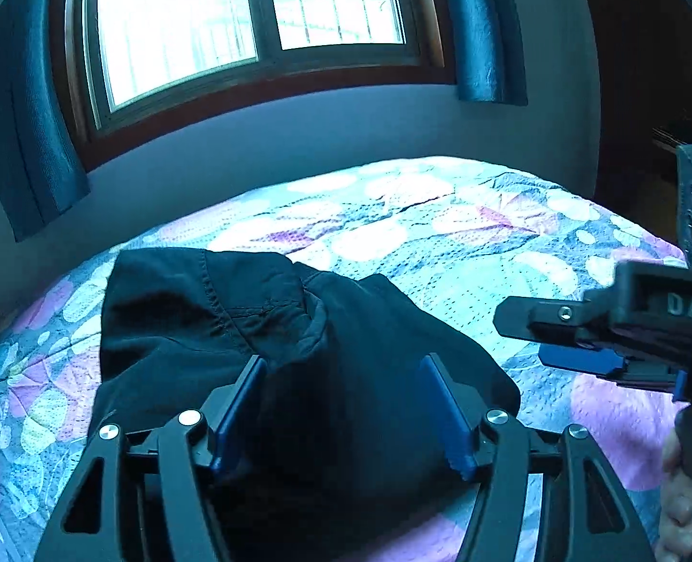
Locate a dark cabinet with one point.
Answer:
[652, 94]

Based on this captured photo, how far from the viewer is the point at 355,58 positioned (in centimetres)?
74.6

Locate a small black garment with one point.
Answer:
(258, 320)

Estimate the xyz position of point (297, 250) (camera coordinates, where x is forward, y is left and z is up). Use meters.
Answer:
(0.380, 0.062, 0.040)

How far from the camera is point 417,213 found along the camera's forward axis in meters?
0.42

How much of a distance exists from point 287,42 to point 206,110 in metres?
0.37

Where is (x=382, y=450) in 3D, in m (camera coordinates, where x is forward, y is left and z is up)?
(0.138, -0.020, -0.089)

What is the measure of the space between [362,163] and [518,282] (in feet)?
2.17

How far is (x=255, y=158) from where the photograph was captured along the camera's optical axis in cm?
70.1

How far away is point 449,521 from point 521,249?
1.023ft

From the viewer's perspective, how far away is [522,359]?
194mm

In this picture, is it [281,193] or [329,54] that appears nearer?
[281,193]

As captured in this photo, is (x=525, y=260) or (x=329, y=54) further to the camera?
(x=329, y=54)

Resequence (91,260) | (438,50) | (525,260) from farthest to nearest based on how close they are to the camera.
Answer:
(438,50) → (91,260) → (525,260)

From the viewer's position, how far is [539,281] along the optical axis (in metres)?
0.27

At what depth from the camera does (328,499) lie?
0.12 meters

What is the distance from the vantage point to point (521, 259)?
12.00 inches

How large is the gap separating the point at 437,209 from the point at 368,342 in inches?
11.86

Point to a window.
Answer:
(249,32)

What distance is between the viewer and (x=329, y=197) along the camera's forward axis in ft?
1.62
